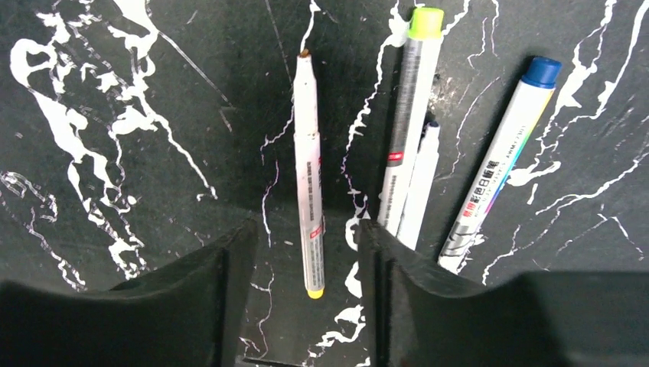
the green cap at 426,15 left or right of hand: right
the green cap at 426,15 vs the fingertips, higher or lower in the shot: higher
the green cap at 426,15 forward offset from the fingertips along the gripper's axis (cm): 2
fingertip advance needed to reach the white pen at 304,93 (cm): 2
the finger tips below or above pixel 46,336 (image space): above
